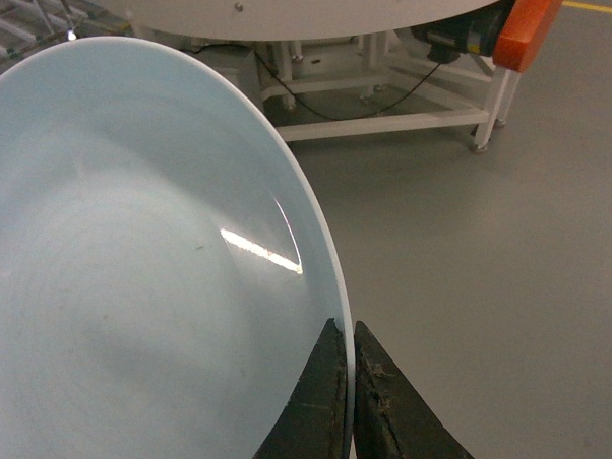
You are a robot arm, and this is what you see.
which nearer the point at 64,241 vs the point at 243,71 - the point at 64,241
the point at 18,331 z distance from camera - 140 mm
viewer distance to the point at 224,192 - 121 mm
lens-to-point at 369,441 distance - 76 mm
